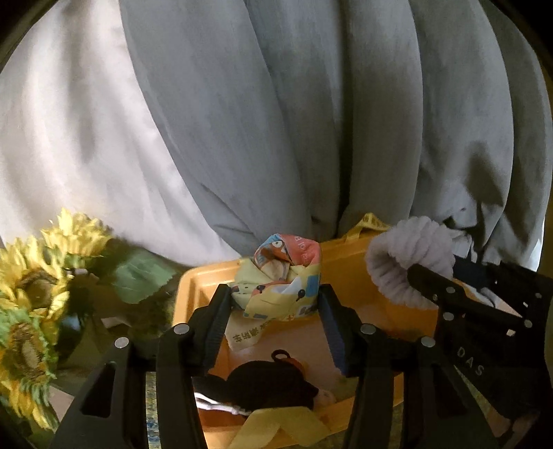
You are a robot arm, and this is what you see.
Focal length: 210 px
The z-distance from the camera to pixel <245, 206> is 23.2 centimetres.
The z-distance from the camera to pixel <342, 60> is 16.3 centimetres.
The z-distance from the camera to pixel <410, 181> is 23.5 centimetres.
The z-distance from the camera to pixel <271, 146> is 18.6 centimetres.
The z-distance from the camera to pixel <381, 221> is 25.6 centimetres.
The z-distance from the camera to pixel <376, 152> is 20.7 centimetres.
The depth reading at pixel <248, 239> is 32.5 centimetres.
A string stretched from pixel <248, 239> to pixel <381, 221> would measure 19.5 centimetres.
